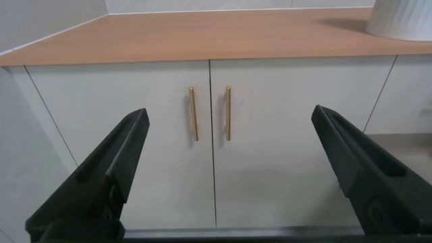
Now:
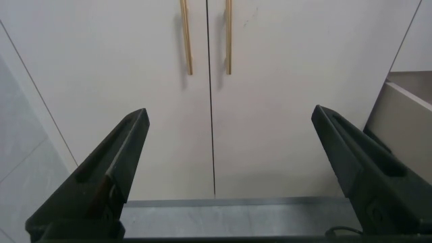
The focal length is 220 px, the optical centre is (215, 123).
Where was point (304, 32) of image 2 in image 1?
[291, 107]
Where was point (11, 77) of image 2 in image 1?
[46, 138]
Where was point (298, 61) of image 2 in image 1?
[287, 127]
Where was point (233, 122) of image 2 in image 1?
[232, 170]
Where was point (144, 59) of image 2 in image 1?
[157, 126]
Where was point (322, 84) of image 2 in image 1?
[308, 143]
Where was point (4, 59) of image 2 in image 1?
[41, 126]
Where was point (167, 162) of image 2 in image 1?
[174, 199]
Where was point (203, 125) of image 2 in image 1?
[206, 173]
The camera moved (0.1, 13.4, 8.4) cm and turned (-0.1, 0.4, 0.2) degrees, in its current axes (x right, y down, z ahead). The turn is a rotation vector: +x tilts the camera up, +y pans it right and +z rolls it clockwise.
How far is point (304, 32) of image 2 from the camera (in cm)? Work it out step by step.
Same point in image 1: (291, 107)
Lens distortion: small
Corrected for the turn = (291, 107) rotated by (0.1, -0.4, -0.2) degrees = (289, 106)
Disparity in y = 106 - 32 = 74 px
Pixels from centre = 106 - 123 = -17 px
Depth = (focal length * move down - pixels from centre * move ahead) / disparity = (220 * 13.4 - (-17) * 8.4) / 74 = (2948 - (-142.8)) / 74 = 3090.8 / 74 = 41.8 cm
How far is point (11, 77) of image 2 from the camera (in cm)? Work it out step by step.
Same point in image 1: (46, 138)
Lens distortion: too large to triangulate
Depth by eye ~ 44.1 cm
